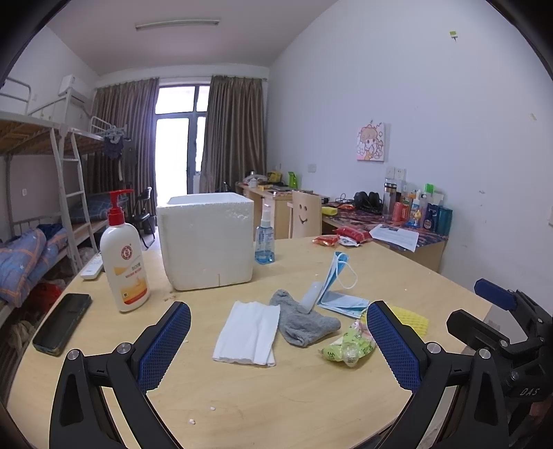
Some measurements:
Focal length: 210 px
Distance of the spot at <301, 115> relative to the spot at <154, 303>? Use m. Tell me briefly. Around 2.7 meters, point to point.
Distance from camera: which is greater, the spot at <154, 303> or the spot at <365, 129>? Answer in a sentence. The farther one is the spot at <365, 129>.
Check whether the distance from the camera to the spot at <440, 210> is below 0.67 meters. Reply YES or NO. NO
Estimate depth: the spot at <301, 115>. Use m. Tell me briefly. Somewhere near 2.3 meters.
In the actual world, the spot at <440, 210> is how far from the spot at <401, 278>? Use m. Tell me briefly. Approximately 0.8 meters.
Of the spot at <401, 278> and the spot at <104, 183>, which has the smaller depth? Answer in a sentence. It looks like the spot at <401, 278> is nearer.
